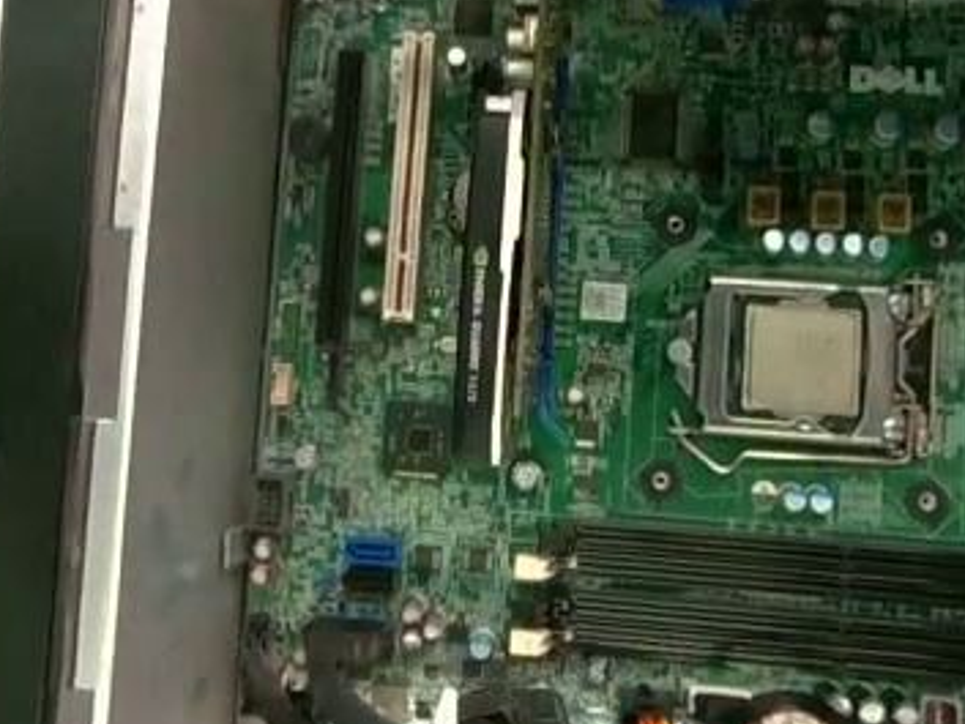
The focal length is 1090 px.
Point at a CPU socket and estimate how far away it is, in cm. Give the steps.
Pixel: (818, 367)
Endpoints: (686, 362), (929, 372)
Size in pixels = sqrt((929 - 686)**2 + (372 - 362)**2) = 243 px
Physical size ~ 6.9 cm
Distance = focal length * physical size / size in pixels = 1090 * 6.9 / 243 = 31.0 cm
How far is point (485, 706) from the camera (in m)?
0.156
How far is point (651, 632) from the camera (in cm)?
30.7
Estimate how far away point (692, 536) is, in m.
0.308
